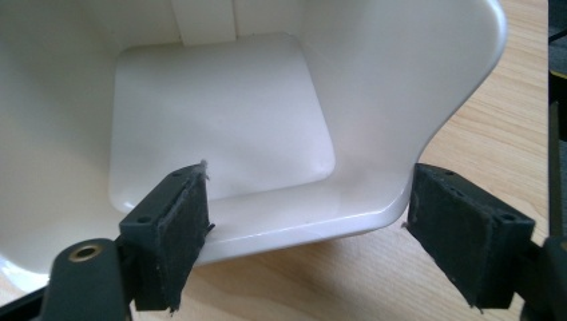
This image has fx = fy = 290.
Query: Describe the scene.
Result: A white, smooth-sided bin sits on a light wood-grain surface, and nothing is visible inside it. Two dark gripper fingers reach in from the bottom of the view, on either side of part of the bin's rim.
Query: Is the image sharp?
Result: No, it looks somewhat soft and grainy.
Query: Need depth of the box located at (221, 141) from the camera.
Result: approx. 7.2 inches
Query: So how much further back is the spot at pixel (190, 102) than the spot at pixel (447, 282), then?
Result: approx. 1.9 inches
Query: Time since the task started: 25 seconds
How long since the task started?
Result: 25 seconds
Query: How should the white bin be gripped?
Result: Pinch its rim between the fingers
